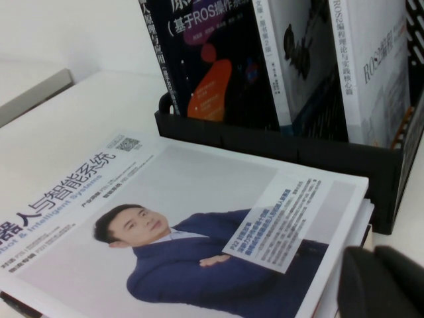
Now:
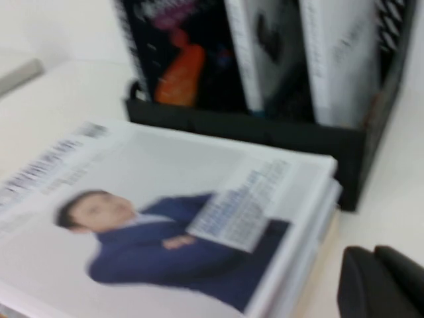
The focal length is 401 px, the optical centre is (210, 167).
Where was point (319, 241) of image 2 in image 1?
hidden
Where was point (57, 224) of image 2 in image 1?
[96, 237]
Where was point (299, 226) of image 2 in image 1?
[333, 247]
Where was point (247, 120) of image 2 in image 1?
[279, 138]
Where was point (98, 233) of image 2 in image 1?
[135, 248]
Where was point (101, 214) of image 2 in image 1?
[137, 230]
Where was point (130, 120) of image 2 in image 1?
[162, 135]
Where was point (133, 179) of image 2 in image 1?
[166, 194]
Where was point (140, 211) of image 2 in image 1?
[174, 227]
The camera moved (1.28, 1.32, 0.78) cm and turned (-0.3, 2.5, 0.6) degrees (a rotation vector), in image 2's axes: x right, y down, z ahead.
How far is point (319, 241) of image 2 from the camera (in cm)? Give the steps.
Match in image 1: hidden, so can't triangulate
Depth by eye ≈ 29.8 cm
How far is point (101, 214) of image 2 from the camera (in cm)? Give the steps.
Match in image 1: (137, 230)
Lens distortion: small
With the camera's turn undone = (137, 230) rotated by (0.3, -2.5, -0.6) degrees = (119, 229)
Shift in x = 119 - 101 = 18 px
Pixels from centre = 119 - 210 = -91 px
Depth = (focal length * move right - pixels from centre * move ahead) / shift = (401 * 1.28 - (-91) * 0.78) / 18 = (513.28 - (-70.98)) / 18 = 584.26 / 18 = 32.5 cm
